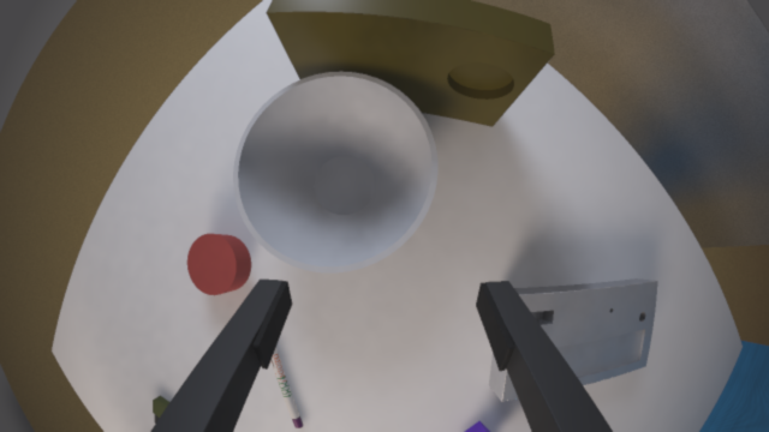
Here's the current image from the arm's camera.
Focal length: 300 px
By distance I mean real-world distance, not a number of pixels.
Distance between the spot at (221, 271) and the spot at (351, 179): 14 cm
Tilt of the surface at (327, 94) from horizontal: 64°
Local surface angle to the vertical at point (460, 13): 90°
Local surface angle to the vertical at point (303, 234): 30°
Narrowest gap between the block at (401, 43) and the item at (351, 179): 1 cm
